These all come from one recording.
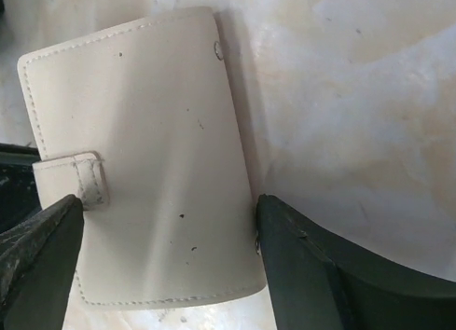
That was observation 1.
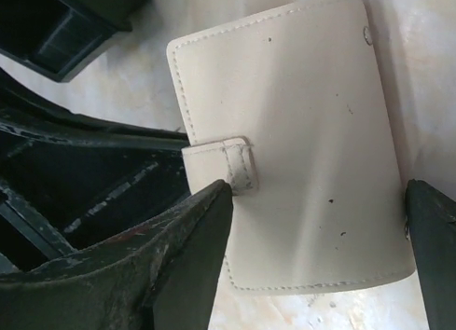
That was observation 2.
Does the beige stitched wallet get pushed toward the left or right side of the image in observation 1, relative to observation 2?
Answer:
left
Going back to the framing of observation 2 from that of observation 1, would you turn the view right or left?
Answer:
left
